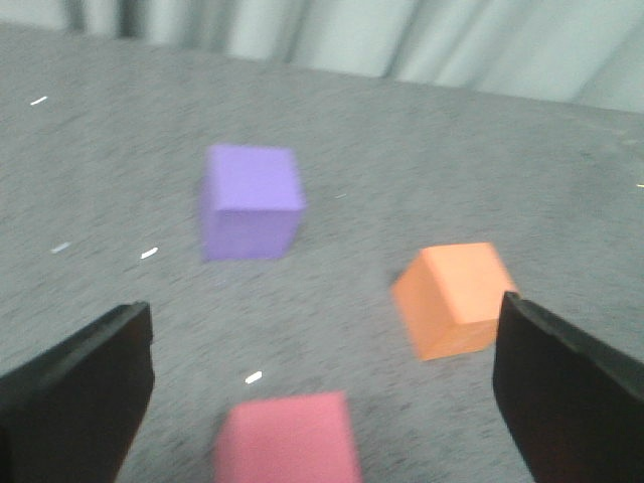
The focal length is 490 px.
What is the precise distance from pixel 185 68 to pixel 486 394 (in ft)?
1.326

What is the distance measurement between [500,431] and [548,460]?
0.977 ft

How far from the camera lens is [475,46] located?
61.0 centimetres

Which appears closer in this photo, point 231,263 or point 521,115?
point 231,263

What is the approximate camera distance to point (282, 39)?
1.848ft

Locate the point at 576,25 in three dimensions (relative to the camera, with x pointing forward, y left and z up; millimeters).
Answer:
(622, -316, 242)

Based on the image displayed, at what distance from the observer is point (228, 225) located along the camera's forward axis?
1.112 ft

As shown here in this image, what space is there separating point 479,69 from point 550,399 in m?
0.629

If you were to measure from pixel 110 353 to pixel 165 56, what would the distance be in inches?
18.78

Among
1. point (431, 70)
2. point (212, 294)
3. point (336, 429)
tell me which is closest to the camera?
point (336, 429)

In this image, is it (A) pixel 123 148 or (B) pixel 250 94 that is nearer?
(A) pixel 123 148

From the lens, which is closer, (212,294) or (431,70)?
(212,294)

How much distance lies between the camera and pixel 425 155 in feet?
1.729

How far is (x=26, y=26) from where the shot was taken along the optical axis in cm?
47.2

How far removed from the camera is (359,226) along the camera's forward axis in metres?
0.433

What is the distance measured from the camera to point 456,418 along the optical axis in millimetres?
343

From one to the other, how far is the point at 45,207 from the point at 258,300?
0.541ft

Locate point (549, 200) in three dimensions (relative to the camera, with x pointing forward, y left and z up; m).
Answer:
(0.541, -0.247, 0.020)

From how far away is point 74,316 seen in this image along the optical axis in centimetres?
31.2

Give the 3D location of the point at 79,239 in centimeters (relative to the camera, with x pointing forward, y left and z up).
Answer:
(34.6, 16.9, -1.5)

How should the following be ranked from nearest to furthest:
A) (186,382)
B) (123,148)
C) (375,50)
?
(186,382)
(123,148)
(375,50)

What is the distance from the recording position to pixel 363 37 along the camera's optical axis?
0.569 metres

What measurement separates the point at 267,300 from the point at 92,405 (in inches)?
11.12
